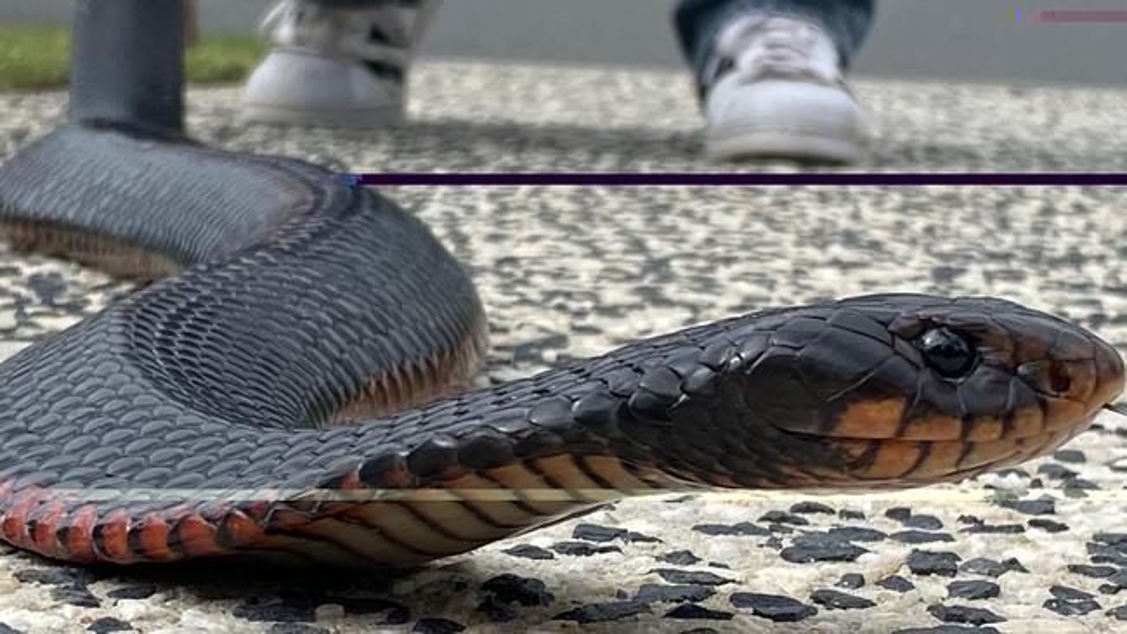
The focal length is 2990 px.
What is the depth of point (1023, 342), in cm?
91.6
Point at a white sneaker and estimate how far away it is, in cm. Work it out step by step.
Position in the image: (779, 94)
Edges: (713, 52), (864, 148)
Apparent span = √((864 − 713)² + (148 − 52)²) = 179 px
Actual span ≈ 12.0 cm
Depth = focal length × actual span ÷ apparent span = 2990 × 12.0 ÷ 179 = 200.4 cm
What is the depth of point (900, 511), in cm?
111.8
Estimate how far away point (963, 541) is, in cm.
108.7
